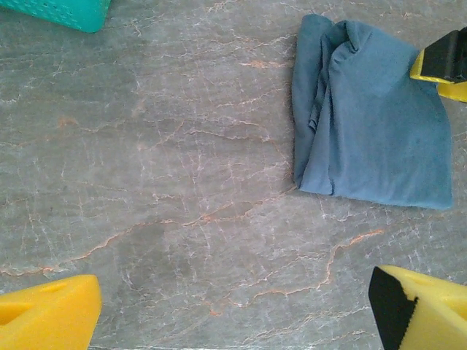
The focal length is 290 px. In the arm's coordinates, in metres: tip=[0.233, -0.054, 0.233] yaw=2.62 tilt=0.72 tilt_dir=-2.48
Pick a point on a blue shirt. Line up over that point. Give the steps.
Blue shirt: at (372, 123)
Going straight down, the gripper lands at: (170, 249)
Error right in the picture ≈ 0.245 m
Error up in the picture ≈ 0.152 m
Picture right, in the arm's axes = (cos(yaw), sin(yaw)) = (cos(2.62), sin(2.62)) = (-0.867, 0.498)
Picture up, in the arm's axes = (-sin(yaw), cos(yaw)) = (-0.498, -0.867)
Move = error right × picture right + error up × picture up = 0.245 × (-0.867, 0.498) + 0.152 × (-0.498, -0.867) = (-0.288, -0.010) m
Target = tip + move = (0.233, -0.054) + (-0.288, -0.010) = (-0.055, -0.064) m
Length of the move = √((-0.288)² + (-0.010)²) = 0.288 m
Lined up already (within 0.02 m)? 0.288 ≥ 0.02, so no
